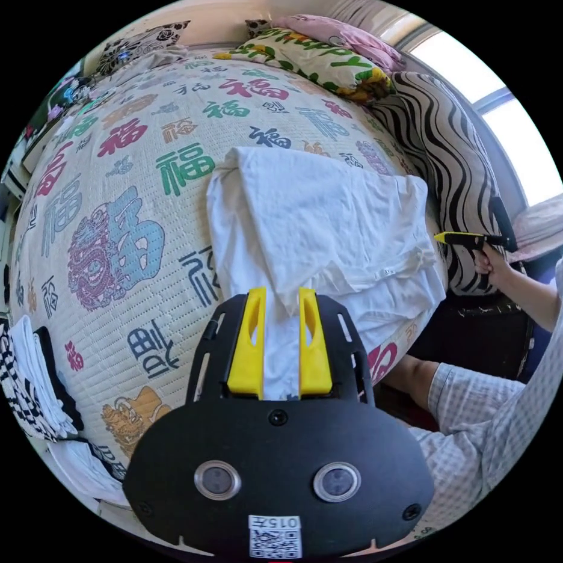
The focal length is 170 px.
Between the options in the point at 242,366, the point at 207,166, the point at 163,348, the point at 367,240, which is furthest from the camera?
the point at 367,240

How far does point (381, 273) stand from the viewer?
0.294 m

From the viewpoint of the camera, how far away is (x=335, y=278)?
0.844 ft

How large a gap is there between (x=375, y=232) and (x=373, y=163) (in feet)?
0.901

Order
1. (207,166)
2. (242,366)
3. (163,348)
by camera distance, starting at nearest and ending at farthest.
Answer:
(242,366) → (163,348) → (207,166)

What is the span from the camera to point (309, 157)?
0.898 ft

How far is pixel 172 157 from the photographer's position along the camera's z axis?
215 millimetres

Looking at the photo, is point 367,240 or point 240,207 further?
point 367,240

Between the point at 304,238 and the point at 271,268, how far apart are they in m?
0.069

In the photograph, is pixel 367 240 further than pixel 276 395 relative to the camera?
Yes

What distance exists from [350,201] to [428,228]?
0.407 m

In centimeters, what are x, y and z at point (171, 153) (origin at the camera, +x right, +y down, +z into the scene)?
(-20.1, -23.3, 21.5)

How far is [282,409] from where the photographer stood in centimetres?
4.7

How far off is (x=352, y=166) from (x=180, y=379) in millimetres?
533

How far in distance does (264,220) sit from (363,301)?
210 millimetres

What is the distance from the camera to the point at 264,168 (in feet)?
0.755

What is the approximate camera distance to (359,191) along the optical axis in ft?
1.045

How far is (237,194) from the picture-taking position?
0.232 meters

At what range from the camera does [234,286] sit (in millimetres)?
211

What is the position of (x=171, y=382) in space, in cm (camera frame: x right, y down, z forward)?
(-15.1, 13.7, 17.7)

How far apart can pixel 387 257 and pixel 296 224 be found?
206 mm

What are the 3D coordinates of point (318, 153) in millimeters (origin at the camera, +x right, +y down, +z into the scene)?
(81, -287, 309)

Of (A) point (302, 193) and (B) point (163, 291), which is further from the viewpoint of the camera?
(A) point (302, 193)
